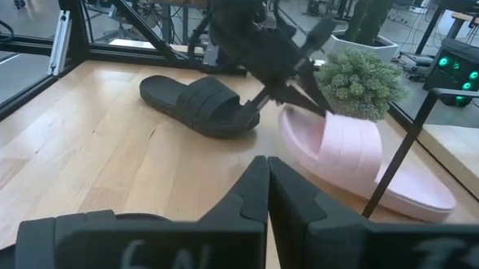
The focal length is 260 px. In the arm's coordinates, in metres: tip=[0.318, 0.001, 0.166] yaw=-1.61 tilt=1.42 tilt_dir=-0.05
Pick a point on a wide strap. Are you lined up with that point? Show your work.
Wide strap: at (41, 232)
Spot straight below the gripper: below the image
Error right in the image ≈ -0.151 m
Error up in the image ≈ 0.048 m
Image right, in the arm's axes = (cos(yaw), sin(yaw)) = (cos(-1.61), sin(-1.61)) = (-0.039, -0.999)
Image up, in the arm's axes = (-sin(yaw), cos(yaw)) = (0.999, -0.039)
Move = error right × image right + error up × image up = -0.151 × (-0.039, -0.999) + 0.048 × (0.999, -0.039) = (0.054, 0.149) m
Target = tip + move = (0.318, 0.001) + (0.054, 0.149) = (0.372, 0.150) m
Distance to move = √(0.054² + 0.149²) = 0.158 m
Lined up (within 0.02 m)? 0.158 ≥ 0.02, so no
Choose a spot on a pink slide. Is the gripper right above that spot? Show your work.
Pink slide: at (334, 143)
Spot straight below the gripper: below the image
Error right in the image ≈ 0.113 m
Error up in the image ≈ 0.185 m
Image right, in the arm's axes = (cos(yaw), sin(yaw)) = (cos(-1.61), sin(-1.61)) = (-0.039, -0.999)
Image up, in the arm's axes = (-sin(yaw), cos(yaw)) = (0.999, -0.039)
Move = error right × image right + error up × image up = 0.113 × (-0.039, -0.999) + 0.185 × (0.999, -0.039) = (0.180, -0.120) m
Target = tip + move = (0.318, 0.001) + (0.180, -0.120) = (0.498, -0.119) m
Distance to move = √(0.180² + (-0.120)²) = 0.216 m
Lined up (within 0.02 m)? 0.216 ≥ 0.02, so no
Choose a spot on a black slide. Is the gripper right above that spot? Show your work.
Black slide: at (200, 104)
Spot straight below the gripper: below the image
Error right in the image ≈ -0.063 m
Error up in the image ≈ 0.304 m
Image right, in the arm's axes = (cos(yaw), sin(yaw)) = (cos(-1.61), sin(-1.61)) = (-0.039, -0.999)
Image up, in the arm's axes = (-sin(yaw), cos(yaw)) = (0.999, -0.039)
Move = error right × image right + error up × image up = -0.063 × (-0.039, -0.999) + 0.304 × (0.999, -0.039) = (0.306, 0.051) m
Target = tip + move = (0.318, 0.001) + (0.306, 0.051) = (0.624, 0.052) m
Distance to move = √(0.306² + 0.051²) = 0.310 m
Lined up (within 0.02 m)? 0.310 ≥ 0.02, so no
